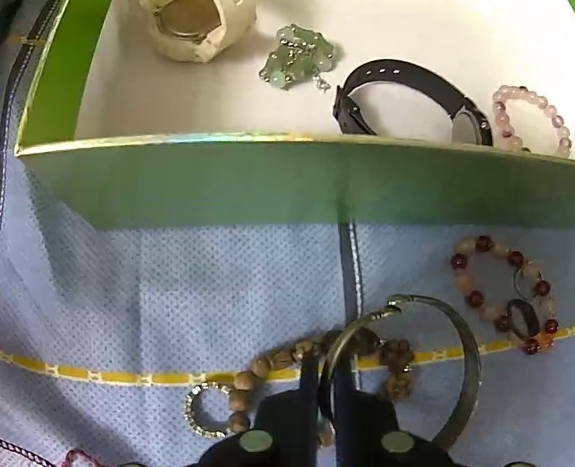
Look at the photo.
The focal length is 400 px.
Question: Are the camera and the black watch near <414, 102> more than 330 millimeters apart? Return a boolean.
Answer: False

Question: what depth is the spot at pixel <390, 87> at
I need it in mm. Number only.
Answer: 190

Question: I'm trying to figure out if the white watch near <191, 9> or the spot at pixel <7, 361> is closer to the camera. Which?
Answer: spot at pixel <7, 361>

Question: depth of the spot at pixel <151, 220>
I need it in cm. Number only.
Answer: 15

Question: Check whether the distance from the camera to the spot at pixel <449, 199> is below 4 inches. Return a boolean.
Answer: False

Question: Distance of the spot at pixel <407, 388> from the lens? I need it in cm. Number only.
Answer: 15

